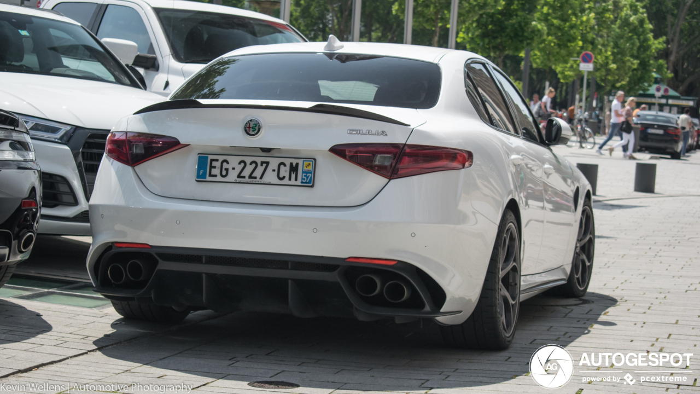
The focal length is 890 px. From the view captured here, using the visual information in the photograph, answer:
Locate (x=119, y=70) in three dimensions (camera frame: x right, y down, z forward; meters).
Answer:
(-2.05, -1.13, 7.91)

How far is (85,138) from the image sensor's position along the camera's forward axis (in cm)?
607

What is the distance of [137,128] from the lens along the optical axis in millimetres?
4266

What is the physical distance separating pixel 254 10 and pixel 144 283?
1459 centimetres

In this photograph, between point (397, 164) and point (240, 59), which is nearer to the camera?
point (397, 164)

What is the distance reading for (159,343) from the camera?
457 cm

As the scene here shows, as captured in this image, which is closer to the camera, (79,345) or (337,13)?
(79,345)

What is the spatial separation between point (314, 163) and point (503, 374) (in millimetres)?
1328

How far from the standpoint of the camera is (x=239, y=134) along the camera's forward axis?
13.3 feet

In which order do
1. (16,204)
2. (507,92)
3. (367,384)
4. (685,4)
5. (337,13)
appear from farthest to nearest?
(685,4)
(337,13)
(507,92)
(16,204)
(367,384)

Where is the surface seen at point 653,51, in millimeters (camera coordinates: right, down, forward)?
(23338, -11197, 68375)

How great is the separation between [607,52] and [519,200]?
59425mm

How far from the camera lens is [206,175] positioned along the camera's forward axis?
13.5 feet

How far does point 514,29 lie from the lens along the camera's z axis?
23188 millimetres

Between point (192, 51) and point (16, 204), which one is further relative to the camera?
point (192, 51)

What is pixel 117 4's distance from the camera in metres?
9.78

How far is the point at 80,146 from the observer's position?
605cm

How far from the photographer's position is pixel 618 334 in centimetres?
525

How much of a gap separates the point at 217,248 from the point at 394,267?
0.81 meters

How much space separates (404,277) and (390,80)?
114 cm

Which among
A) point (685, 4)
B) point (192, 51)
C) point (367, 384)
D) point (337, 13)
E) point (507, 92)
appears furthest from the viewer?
point (685, 4)

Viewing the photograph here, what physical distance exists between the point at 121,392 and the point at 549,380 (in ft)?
6.26

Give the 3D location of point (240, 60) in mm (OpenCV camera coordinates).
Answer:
(-618, -770, 5020)
